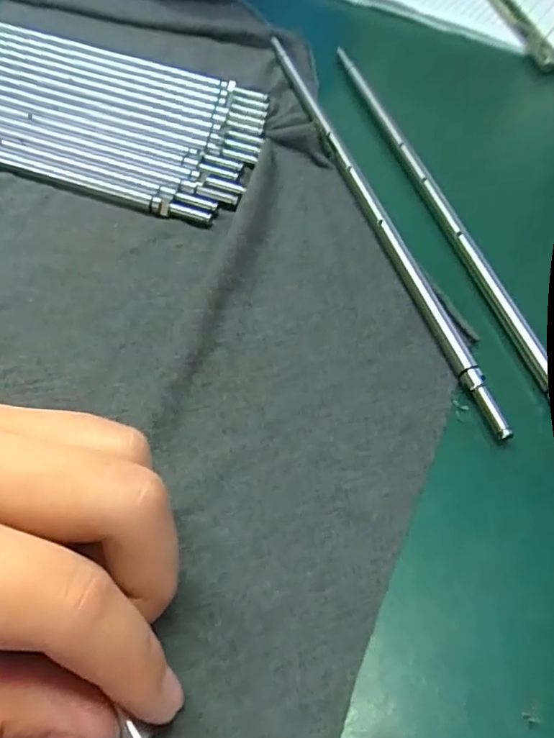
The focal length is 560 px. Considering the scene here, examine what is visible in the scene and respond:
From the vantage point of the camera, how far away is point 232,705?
0.138m

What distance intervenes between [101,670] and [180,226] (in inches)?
7.04

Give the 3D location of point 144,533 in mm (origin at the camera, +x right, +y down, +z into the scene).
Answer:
(-29, 36, 124)

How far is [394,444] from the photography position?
18.5cm

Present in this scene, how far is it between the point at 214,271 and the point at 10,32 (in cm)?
23.1

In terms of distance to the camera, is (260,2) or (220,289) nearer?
(220,289)

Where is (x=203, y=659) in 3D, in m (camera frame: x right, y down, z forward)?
(-0.019, 0.075, 0.144)

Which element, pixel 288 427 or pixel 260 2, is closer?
pixel 288 427

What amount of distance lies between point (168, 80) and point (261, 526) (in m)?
0.255

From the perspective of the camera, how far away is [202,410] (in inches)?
7.43

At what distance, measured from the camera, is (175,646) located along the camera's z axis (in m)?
0.144

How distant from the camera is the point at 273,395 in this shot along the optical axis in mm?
194

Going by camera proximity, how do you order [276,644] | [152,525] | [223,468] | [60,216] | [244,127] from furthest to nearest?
[244,127], [60,216], [223,468], [276,644], [152,525]

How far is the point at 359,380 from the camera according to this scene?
200mm

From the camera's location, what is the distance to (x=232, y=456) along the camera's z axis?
179 mm

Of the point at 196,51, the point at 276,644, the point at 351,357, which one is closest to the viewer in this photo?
the point at 276,644

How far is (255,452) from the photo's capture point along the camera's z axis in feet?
0.595

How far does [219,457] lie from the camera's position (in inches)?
7.03

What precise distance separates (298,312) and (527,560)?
114 millimetres

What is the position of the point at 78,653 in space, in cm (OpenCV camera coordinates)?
(-3.9, 5.7, 11.1)

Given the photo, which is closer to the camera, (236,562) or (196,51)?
(236,562)

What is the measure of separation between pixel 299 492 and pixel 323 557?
0.069 feet

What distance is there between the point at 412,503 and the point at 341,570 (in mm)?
31
